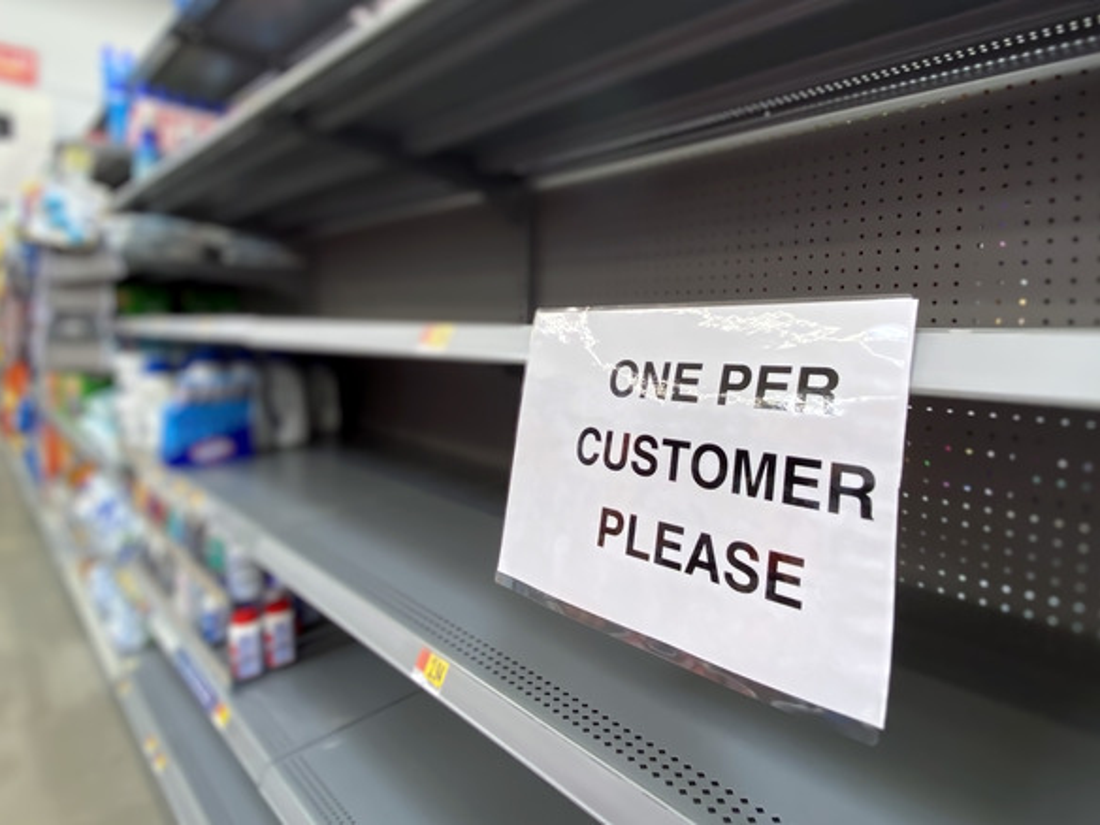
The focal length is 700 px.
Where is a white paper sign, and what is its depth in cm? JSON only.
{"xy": [724, 486], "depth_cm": 42.7}
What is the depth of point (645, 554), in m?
0.448
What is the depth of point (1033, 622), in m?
0.552
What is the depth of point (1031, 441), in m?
0.543
